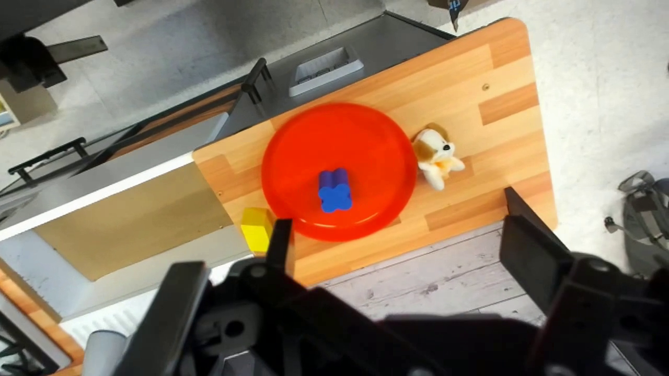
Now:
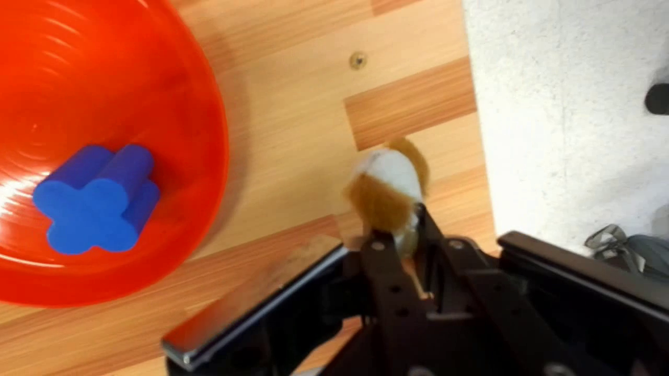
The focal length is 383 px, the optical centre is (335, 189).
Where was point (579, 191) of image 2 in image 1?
[612, 144]
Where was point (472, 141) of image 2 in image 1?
[538, 118]
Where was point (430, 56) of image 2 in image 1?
[519, 82]
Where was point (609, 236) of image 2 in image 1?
[640, 180]
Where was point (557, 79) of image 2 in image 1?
[592, 55]
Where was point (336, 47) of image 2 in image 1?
[476, 81]
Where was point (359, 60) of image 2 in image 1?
[486, 87]
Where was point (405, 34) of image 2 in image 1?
[508, 73]
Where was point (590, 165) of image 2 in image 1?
[622, 122]
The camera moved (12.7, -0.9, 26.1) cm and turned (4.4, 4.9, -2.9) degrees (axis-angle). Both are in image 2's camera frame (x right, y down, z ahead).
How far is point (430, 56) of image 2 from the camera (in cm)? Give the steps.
Match in image 1: (519, 82)
Lens distortion: small
With the camera's turn undone = (519, 82) rotated by (-4.4, -4.9, 2.9) degrees = (482, 124)
Parallax in y = 124 − 56 = 68 px
Pixels from centre = 124 − 189 = -65 px
Depth = (focal length × move down − pixels from centre × move ahead) ÷ parallax = (383 × (-0.9) − (-65) × 26.1) ÷ 68 = (-344.7 − (-1696.5)) ÷ 68 = 1351.8 ÷ 68 = 19.9 cm
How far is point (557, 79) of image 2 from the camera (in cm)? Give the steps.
Match in image 1: (592, 55)
Lens distortion: small
With the camera's turn undone = (592, 55) rotated by (-4.4, -4.9, 2.9) degrees = (547, 104)
Parallax in y = 104 − 79 = 25 px
Pixels from centre = 104 − 189 = -85 px
Depth = (focal length × move down − pixels from centre × move ahead) ÷ parallax = (383 × (-0.9) − (-85) × 26.1) ÷ 25 = (-344.7 − (-2218.5)) ÷ 25 = 1873.8 ÷ 25 = 75.0 cm
